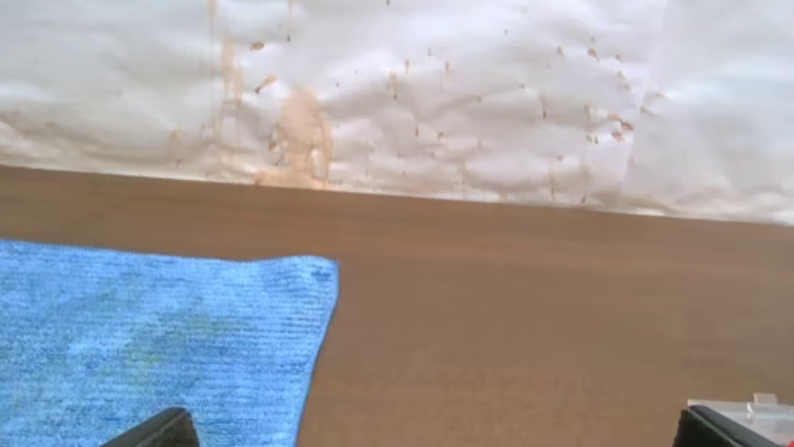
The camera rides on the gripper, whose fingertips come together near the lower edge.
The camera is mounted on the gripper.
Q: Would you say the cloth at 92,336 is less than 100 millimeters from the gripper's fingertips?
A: No.
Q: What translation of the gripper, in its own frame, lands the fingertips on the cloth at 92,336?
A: 240 millimeters to the left, 132 millimeters down, 197 millimeters forward.
